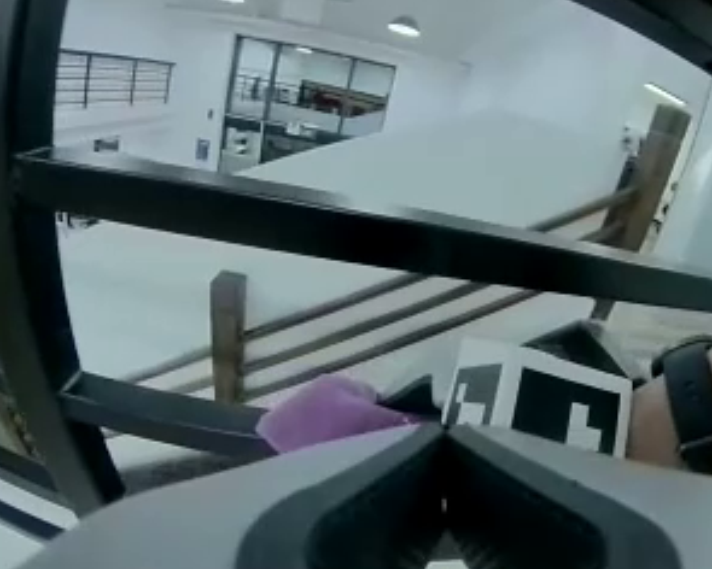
### How far into the scene is the point at (x=319, y=321), counting from the camera in cm? Just the number.
191

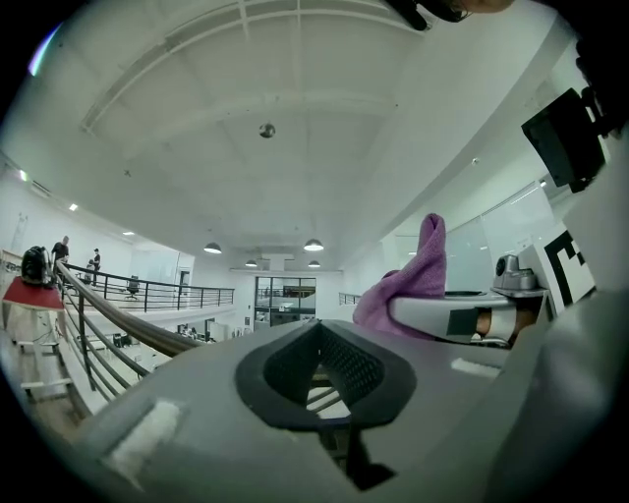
### How far into the scene is the point at (x=447, y=196), counting from the camera in cm? Just the number.
257

